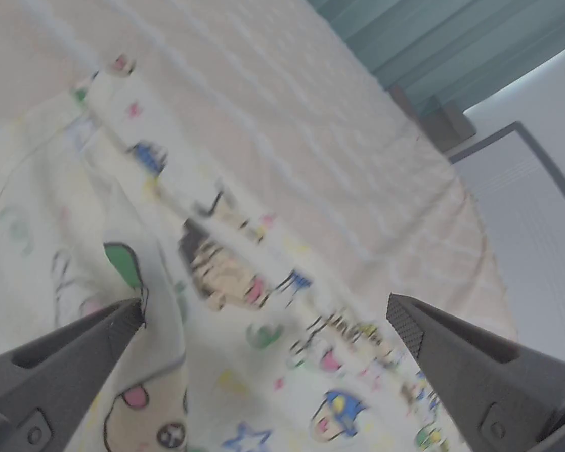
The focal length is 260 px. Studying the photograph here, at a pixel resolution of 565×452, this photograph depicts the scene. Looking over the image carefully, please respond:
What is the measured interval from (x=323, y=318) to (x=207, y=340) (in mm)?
86

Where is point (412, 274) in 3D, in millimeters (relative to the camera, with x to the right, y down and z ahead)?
(189, 76, 367)

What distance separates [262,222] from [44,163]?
130mm

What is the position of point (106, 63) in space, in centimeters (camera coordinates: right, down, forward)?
(-11.8, -10.4, 13.0)

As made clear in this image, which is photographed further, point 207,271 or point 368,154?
point 368,154

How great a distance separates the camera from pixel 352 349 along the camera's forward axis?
191 millimetres

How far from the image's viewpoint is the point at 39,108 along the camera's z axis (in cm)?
9.2

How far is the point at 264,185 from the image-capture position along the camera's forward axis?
0.685 feet

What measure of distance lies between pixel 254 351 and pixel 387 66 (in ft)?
4.70

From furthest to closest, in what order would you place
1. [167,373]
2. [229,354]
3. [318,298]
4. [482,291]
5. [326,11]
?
[326,11] → [482,291] → [318,298] → [229,354] → [167,373]

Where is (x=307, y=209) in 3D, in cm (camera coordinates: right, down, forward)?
(2.3, -1.5, 24.1)

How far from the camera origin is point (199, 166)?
0.15 m

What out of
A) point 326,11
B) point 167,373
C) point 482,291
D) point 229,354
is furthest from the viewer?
point 326,11

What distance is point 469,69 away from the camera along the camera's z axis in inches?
41.19

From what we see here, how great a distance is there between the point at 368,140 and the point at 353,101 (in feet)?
0.37

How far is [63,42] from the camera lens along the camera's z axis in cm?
10.7

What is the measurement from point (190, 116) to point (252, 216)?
87mm

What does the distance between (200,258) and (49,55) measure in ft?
0.51

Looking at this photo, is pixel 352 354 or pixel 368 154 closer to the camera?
pixel 352 354

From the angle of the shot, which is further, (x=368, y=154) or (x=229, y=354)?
(x=368, y=154)

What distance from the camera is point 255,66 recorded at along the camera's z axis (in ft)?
0.88

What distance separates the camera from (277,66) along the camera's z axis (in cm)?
31.0

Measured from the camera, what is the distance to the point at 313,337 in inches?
6.90
